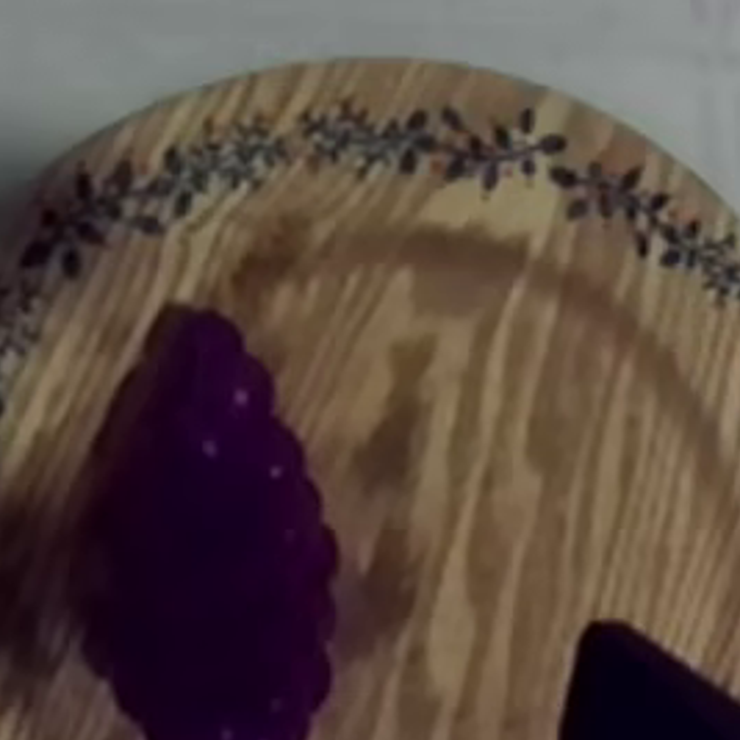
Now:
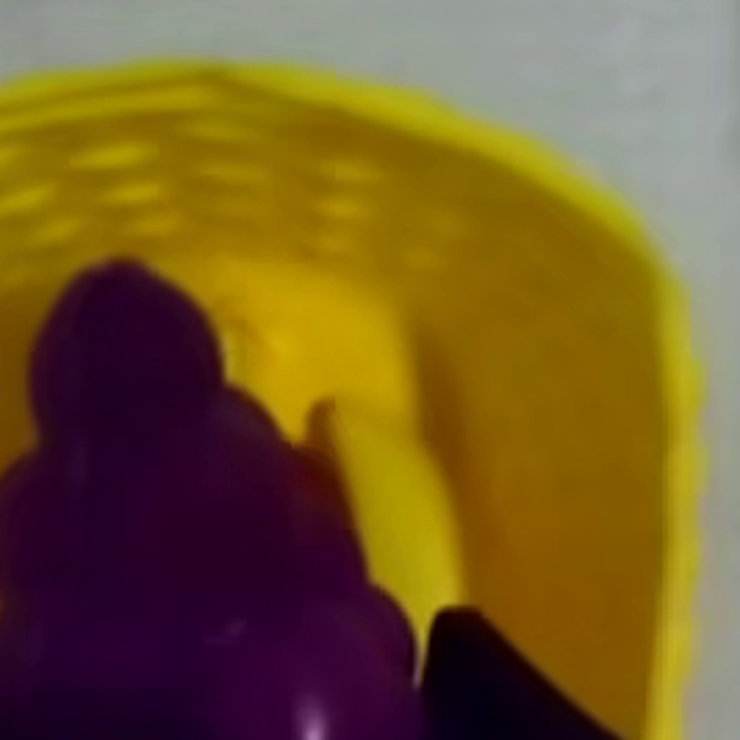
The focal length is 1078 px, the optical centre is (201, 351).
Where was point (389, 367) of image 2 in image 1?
out of view
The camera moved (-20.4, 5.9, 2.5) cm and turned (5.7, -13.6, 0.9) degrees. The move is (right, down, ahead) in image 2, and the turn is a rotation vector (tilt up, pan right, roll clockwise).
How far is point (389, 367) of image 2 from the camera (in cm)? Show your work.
Same point in image 1: out of view, so can't triangulate
Depth by eye: about 29.0 cm
